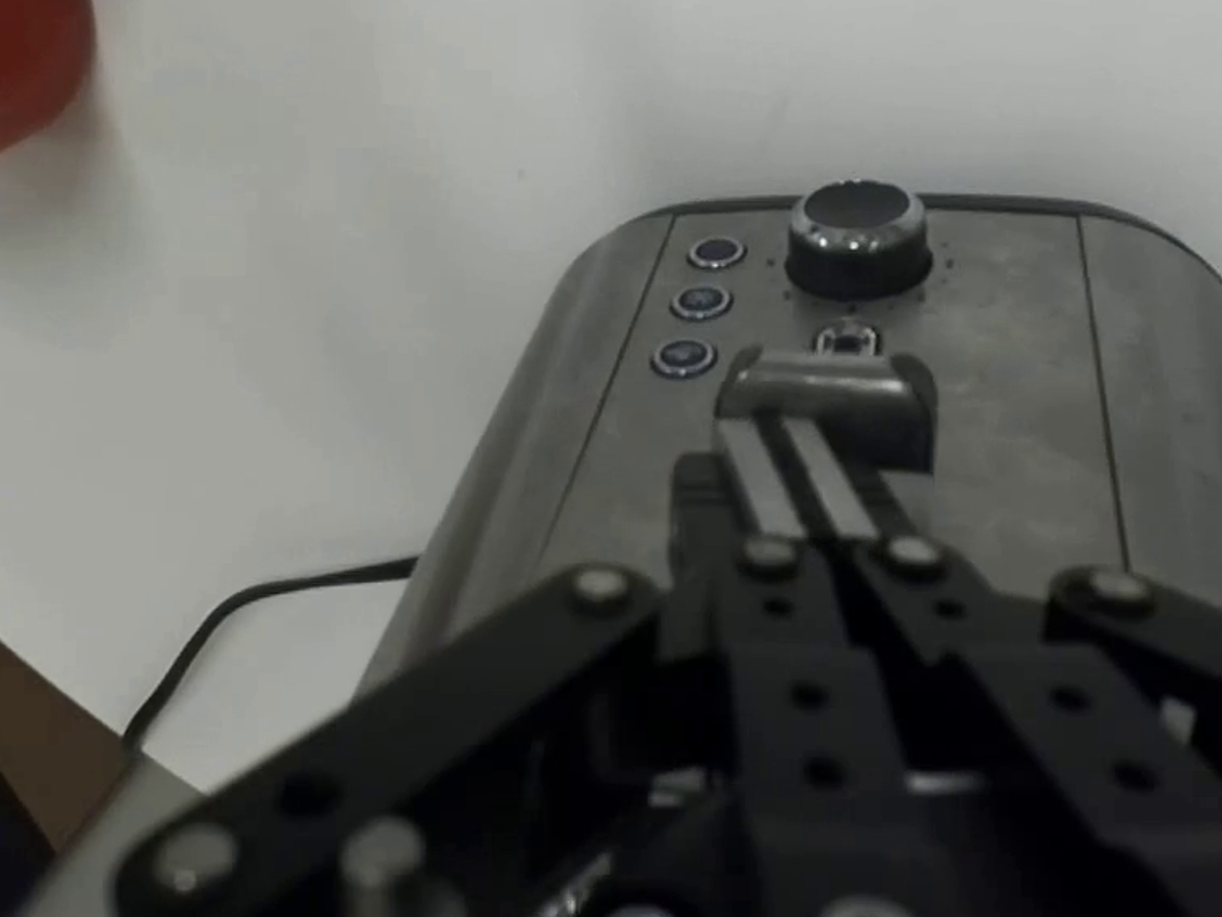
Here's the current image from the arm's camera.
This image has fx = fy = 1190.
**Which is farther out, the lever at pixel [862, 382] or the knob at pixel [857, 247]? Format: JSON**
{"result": "knob"}

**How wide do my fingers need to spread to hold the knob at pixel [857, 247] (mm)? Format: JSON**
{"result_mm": 26}

